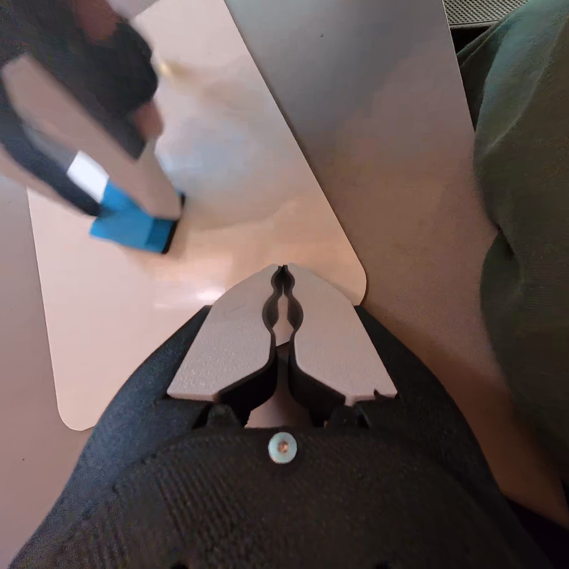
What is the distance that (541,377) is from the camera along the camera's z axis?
0.307ft

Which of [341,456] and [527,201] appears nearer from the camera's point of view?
[341,456]

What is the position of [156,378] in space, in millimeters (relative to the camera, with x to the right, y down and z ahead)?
(-36, 27, 68)

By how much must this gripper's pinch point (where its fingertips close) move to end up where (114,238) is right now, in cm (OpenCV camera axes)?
(-11.5, -2.2, 1.8)

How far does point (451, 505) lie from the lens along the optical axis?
43 mm

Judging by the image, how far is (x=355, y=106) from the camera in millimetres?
157

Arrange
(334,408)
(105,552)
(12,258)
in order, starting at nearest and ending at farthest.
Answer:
(105,552)
(334,408)
(12,258)

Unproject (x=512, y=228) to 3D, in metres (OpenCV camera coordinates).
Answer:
(0.101, -0.025, 0.106)

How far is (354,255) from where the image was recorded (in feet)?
0.463

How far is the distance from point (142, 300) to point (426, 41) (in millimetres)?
256

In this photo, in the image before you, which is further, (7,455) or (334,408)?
(7,455)

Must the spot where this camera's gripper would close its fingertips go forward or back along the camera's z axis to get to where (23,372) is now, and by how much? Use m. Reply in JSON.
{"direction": "forward", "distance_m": 0.042}

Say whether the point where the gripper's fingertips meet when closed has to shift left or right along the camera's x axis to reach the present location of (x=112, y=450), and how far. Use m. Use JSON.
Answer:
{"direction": "left", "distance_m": 0.038}

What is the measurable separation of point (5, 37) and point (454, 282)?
0.197 metres

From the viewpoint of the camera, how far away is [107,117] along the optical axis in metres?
0.094

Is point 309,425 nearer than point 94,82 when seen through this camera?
No

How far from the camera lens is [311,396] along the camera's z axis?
7.1cm

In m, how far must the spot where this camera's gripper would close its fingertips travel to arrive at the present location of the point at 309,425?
0.089

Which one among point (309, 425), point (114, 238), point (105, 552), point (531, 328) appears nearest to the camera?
point (105, 552)

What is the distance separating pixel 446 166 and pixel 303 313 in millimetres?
126

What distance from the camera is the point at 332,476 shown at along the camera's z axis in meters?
0.046

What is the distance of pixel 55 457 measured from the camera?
0.550ft

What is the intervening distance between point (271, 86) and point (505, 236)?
17.8 cm

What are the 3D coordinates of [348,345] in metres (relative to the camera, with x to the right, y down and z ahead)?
(0.021, 0.020, 0.079)

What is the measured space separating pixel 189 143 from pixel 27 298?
0.186 meters

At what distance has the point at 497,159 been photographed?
0.117m

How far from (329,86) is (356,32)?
4.3 cm
